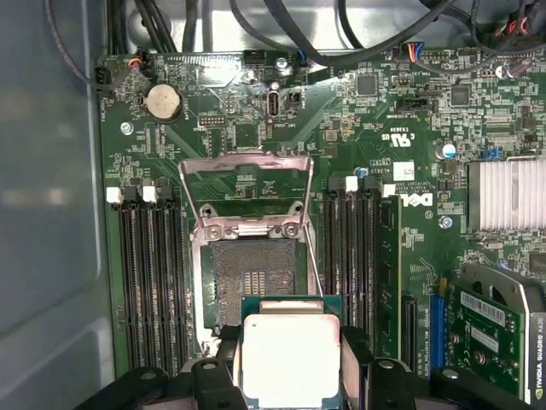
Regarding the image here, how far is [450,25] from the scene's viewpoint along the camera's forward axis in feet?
0.713

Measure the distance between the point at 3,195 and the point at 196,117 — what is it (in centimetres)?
10.8

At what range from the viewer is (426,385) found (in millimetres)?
103

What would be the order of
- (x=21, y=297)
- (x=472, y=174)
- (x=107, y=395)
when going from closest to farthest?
1. (x=107, y=395)
2. (x=21, y=297)
3. (x=472, y=174)

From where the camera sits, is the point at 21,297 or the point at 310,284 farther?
the point at 310,284

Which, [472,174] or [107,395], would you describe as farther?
[472,174]

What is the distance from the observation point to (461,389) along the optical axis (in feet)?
0.306

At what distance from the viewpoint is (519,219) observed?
203mm

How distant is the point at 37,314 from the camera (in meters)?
0.148

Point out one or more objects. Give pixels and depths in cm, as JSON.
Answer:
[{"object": "graphics card", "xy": [499, 337], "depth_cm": 15.7}, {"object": "cpu", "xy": [290, 363], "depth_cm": 14.2}, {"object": "socket", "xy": [254, 286], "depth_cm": 21.1}]

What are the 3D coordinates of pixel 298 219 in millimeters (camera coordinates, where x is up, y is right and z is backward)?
(-6, 15, -198)

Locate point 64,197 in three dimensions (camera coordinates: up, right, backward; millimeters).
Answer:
(6, -107, -172)

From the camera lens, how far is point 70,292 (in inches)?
6.83

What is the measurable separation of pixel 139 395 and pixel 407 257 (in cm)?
17.5

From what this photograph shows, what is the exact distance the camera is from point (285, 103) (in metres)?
0.206

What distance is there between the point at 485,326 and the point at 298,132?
0.145 metres

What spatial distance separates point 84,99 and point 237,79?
90mm

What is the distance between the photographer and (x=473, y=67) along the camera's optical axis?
0.665 ft
